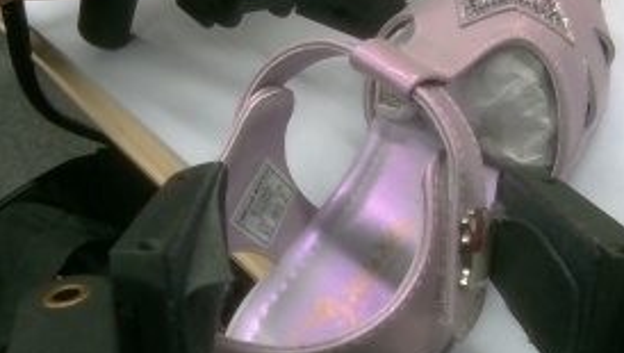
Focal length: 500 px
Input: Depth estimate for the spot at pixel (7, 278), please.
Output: 301 millimetres
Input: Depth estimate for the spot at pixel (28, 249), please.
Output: 312 millimetres
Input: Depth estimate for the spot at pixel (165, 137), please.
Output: 201 millimetres
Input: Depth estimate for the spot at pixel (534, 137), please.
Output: 127 millimetres
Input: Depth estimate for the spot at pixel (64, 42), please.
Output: 254 millimetres
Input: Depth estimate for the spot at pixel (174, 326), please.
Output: 68 millimetres
